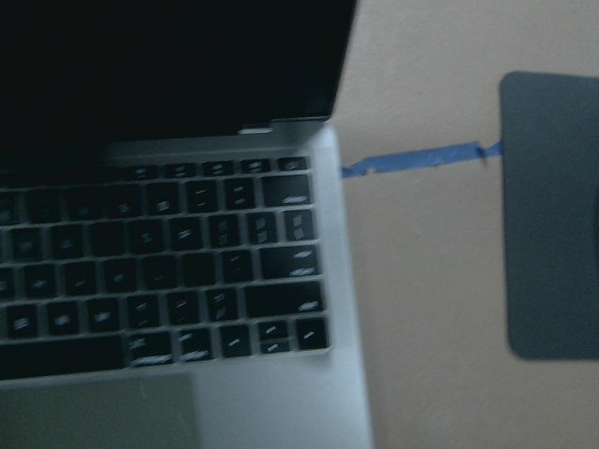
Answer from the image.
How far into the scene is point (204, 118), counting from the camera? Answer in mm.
It's roughly 210 mm from the lens.
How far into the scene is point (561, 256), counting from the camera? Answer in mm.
It's roughly 240 mm from the lens.
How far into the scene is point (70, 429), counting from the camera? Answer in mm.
It's roughly 207 mm from the lens.
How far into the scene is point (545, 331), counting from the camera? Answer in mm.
It's roughly 236 mm from the lens.
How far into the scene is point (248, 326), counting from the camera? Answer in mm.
It's roughly 215 mm from the lens.
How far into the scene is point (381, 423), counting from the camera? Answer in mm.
It's roughly 225 mm from the lens.
